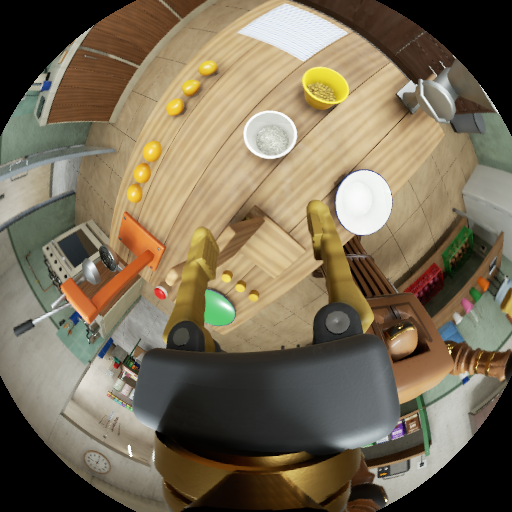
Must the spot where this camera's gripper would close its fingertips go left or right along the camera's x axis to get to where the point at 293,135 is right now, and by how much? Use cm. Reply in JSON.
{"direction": "right", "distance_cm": 7.4}

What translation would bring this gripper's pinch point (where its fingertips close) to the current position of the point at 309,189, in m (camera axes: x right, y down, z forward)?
(0.140, -0.156, 0.281)

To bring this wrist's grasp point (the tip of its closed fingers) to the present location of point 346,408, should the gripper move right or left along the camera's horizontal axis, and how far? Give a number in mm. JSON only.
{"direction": "right", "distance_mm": 18}

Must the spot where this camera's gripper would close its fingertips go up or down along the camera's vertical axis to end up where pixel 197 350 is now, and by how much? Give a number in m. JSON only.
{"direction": "down", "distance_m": 0.060}

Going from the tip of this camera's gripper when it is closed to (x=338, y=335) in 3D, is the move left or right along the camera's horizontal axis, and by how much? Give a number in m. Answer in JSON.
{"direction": "right", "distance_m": 0.025}

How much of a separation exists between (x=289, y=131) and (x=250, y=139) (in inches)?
3.59

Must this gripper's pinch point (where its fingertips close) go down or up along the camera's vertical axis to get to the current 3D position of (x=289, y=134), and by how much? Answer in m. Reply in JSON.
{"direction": "up", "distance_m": 0.263}

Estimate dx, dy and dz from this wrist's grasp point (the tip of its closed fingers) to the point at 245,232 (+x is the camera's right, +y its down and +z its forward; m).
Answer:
(-0.023, -0.023, 0.191)

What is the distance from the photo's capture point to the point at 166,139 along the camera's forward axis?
1.262 ft

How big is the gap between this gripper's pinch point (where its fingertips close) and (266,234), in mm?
343

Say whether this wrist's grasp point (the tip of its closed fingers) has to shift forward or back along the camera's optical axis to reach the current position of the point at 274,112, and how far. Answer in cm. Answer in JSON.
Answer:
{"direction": "forward", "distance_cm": 12.1}

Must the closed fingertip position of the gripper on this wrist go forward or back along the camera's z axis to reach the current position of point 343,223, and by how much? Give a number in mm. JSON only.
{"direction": "forward", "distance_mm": 254}

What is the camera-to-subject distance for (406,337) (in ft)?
0.901

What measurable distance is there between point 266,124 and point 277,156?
0.394 ft

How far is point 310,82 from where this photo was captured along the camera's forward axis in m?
0.241

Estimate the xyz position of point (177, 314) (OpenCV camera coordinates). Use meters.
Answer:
(-0.040, 0.030, 0.078)

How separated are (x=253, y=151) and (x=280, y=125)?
118mm

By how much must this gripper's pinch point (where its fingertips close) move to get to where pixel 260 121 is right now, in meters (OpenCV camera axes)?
(0.007, -0.278, 0.163)

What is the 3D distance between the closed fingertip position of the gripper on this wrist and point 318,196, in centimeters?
35.9

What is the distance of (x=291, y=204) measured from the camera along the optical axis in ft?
1.454
